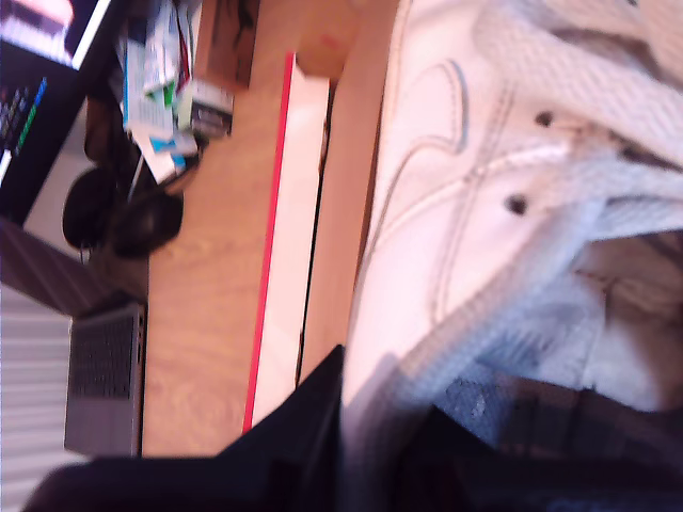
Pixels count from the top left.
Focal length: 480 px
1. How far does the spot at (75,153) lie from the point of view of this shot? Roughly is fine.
Roughly 80 cm.
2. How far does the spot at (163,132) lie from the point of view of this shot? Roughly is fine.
Roughly 57 cm.
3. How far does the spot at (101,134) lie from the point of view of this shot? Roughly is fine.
Roughly 74 cm.
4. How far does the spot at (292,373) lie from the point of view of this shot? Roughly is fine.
Roughly 41 cm.
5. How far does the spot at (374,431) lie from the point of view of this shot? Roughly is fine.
Roughly 9 cm.
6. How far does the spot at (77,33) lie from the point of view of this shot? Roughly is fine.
Roughly 52 cm.
